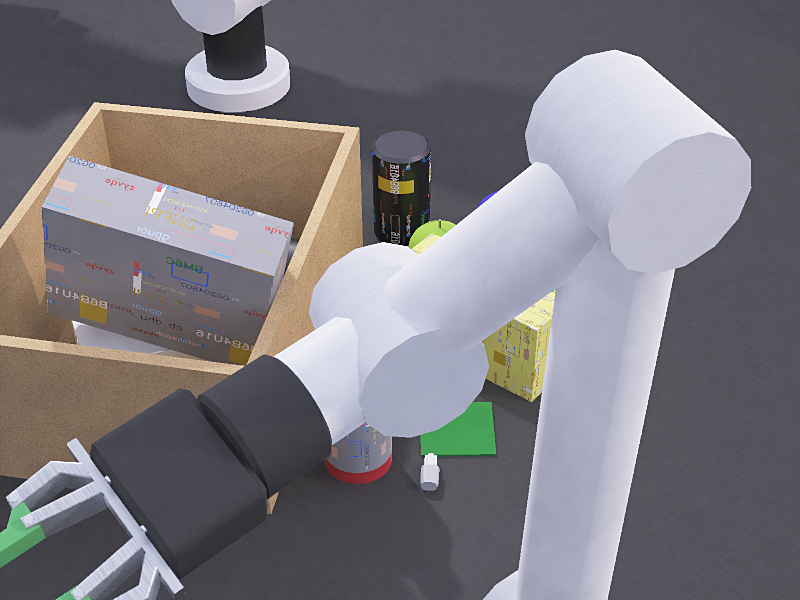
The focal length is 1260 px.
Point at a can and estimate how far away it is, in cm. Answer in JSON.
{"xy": [400, 185], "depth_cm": 140.8}
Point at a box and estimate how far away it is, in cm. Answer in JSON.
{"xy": [160, 262], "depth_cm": 109.7}
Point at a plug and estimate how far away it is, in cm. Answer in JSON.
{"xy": [429, 473], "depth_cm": 117.3}
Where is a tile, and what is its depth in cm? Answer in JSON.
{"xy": [463, 434], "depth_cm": 122.7}
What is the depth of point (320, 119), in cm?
168.9
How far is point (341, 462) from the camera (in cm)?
116.8
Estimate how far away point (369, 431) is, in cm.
114.2
